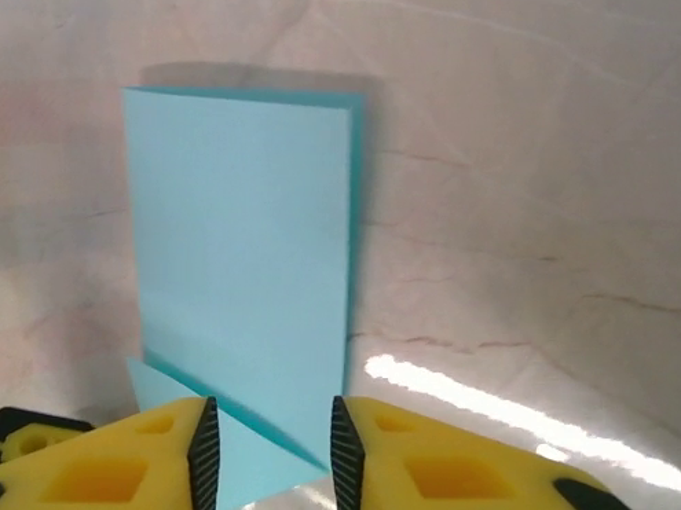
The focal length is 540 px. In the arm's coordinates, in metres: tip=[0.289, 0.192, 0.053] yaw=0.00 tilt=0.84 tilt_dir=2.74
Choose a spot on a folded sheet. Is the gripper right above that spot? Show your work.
Folded sheet: at (245, 233)
Spot straight below the gripper: (413, 350)
Gap right in the image ~ -0.056 m
Gap up in the image ~ 0.020 m
Image right, in the arm's axes = (cos(yaw), sin(yaw)) = (cos(0.00), sin(0.00)) = (1.000, 0.000)
Image up, in the arm's axes = (-sin(yaw), cos(yaw)) = (0.000, 1.000)
Move = gap right * image right + gap up * image up = -0.056 * (1.000, 0.000) + 0.020 * (0.000, 1.000) = (-0.056, 0.020) m
Goal = tip + move = (0.289, 0.192) + (-0.056, 0.020) = (0.233, 0.212) m
Distance to move = sqrt((-0.056)**2 + 0.020**2) = 0.059 m
Lined up (within 0.02 m)? 0.059 >= 0.02, so no
